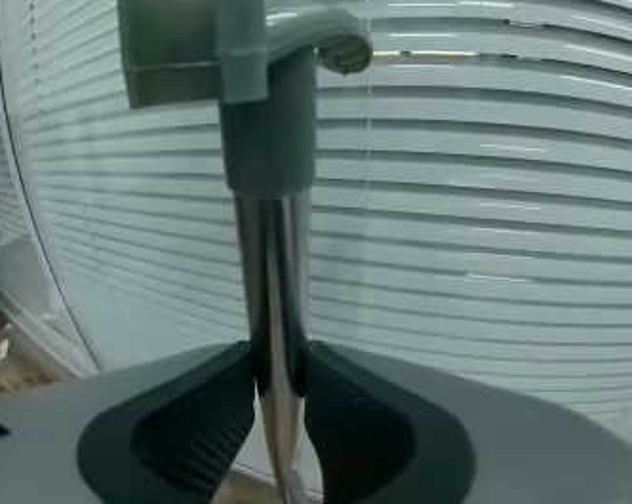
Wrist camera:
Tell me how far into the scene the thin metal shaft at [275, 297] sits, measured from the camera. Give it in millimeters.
The thin metal shaft at [275, 297] sits about 89 mm away.
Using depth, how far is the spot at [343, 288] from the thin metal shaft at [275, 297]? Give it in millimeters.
187 mm or so.
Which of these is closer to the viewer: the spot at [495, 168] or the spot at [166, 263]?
Pretty sure it's the spot at [495, 168].
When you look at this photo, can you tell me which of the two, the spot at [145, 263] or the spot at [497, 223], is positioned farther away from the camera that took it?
Farther: the spot at [145, 263]
